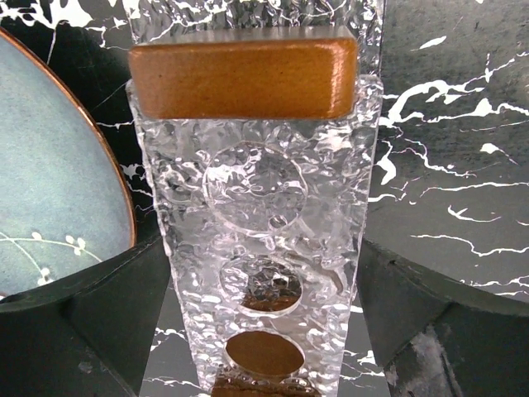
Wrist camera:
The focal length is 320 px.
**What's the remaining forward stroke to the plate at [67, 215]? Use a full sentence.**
The plate lies ahead of the gripper tips, along the gripper axis, by 5.2 centimeters.

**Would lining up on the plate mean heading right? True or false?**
False

